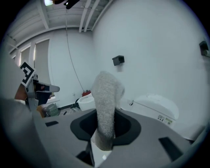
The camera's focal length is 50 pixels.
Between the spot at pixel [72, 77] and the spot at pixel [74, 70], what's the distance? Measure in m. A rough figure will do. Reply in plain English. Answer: From the spot at pixel [72, 77] to the spot at pixel [74, 70] it is 0.2 m.
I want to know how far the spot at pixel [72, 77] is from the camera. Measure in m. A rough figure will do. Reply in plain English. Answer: From where the picture was taken, the spot at pixel [72, 77] is about 1.3 m away.
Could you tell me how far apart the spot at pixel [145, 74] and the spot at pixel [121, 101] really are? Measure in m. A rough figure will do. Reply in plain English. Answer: Going straight from the spot at pixel [145, 74] to the spot at pixel [121, 101] covers 0.7 m.
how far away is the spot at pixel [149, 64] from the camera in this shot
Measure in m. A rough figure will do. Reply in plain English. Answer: The spot at pixel [149, 64] lies at roughly 0.4 m from the camera.
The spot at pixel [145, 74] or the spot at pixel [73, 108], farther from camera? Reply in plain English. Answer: Of the spot at pixel [145, 74] and the spot at pixel [73, 108], the camera is farther from the spot at pixel [73, 108].
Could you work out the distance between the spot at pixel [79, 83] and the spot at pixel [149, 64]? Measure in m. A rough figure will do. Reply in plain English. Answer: distance from the spot at pixel [79, 83] to the spot at pixel [149, 64] is roughly 1.7 m
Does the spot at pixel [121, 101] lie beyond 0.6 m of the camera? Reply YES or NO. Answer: YES
